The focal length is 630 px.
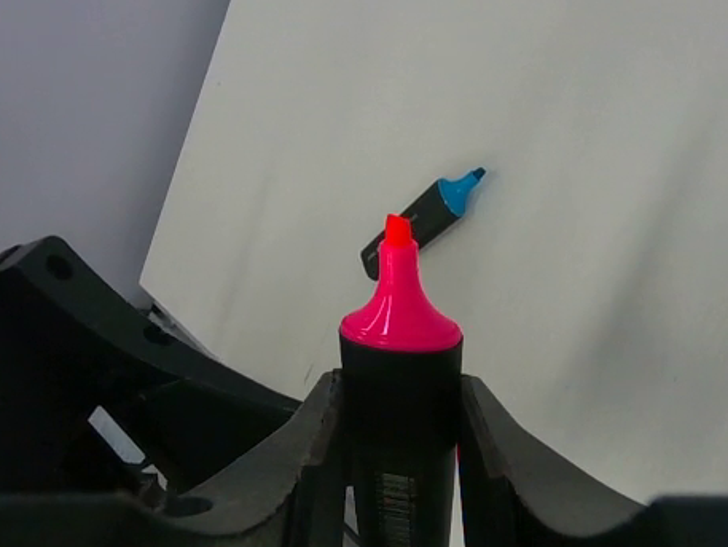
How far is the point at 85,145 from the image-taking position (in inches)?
23.60

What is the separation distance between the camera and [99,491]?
0.198m

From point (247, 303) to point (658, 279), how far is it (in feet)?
1.044

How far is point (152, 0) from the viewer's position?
59.1cm

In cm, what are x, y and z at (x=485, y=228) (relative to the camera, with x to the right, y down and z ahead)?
(6.8, -2.5, 34.6)

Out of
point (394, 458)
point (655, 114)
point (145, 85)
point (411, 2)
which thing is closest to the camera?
point (394, 458)

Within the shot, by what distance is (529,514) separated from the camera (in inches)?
2.63

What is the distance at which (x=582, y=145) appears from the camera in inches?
12.28

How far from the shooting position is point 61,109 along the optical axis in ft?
1.894

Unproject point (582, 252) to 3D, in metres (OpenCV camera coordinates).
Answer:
(0.108, -0.010, 0.302)

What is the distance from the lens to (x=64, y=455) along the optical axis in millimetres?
177

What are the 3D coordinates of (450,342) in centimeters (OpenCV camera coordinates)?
(1.8, 1.4, 13.0)

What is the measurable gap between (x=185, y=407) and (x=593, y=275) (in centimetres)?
20.2

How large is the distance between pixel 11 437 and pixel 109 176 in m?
0.501

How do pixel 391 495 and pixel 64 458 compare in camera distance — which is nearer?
pixel 391 495

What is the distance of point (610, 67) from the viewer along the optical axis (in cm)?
30.9

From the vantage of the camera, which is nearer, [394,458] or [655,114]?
[394,458]

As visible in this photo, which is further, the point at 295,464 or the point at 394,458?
the point at 394,458

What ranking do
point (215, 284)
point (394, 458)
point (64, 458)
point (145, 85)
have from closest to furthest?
point (394, 458) < point (64, 458) < point (215, 284) < point (145, 85)

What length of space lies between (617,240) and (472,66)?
146 millimetres

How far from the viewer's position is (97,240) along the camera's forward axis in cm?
63.7

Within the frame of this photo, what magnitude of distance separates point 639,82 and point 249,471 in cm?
28.2

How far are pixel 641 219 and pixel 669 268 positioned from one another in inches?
1.10
